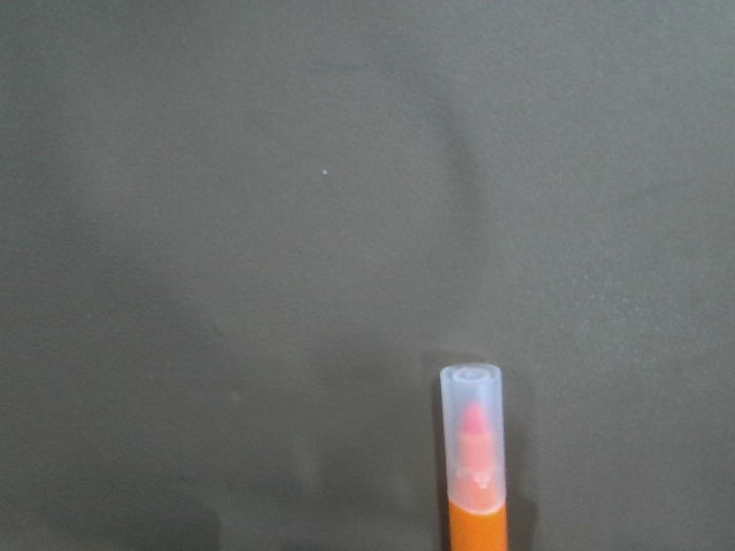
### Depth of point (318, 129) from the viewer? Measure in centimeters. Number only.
13.4

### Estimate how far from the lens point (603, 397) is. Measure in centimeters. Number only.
14.9

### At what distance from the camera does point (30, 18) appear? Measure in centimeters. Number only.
12.7

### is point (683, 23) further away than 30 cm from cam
nope

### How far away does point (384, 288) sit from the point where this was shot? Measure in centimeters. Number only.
14.1

